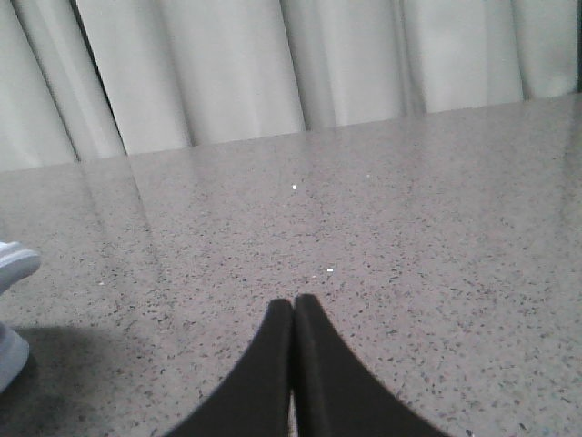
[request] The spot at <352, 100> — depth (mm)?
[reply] 609 millimeters.
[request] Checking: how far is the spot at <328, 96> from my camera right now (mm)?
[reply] 621 millimeters.
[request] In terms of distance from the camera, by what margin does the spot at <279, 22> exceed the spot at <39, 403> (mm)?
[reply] 353 millimeters.
